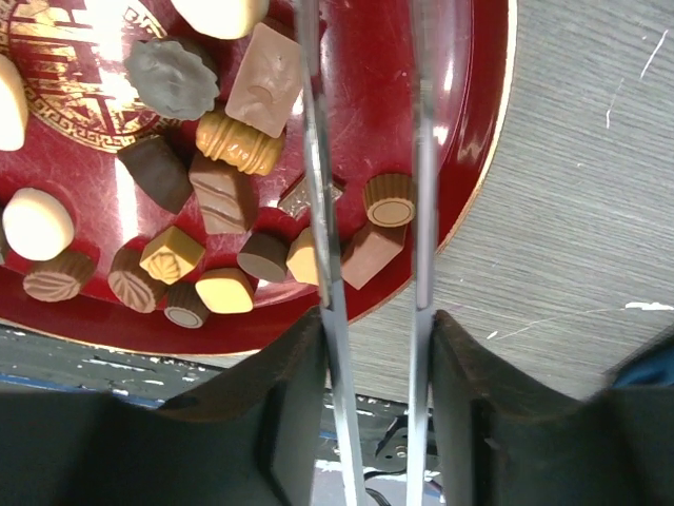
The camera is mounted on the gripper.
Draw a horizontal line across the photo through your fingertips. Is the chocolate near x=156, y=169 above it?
Yes
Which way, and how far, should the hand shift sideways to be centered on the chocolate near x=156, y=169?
Left 8.4 cm
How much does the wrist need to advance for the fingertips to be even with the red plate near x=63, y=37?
8.1 cm
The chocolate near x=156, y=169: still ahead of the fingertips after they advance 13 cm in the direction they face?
No
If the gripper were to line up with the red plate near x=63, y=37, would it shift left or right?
Left
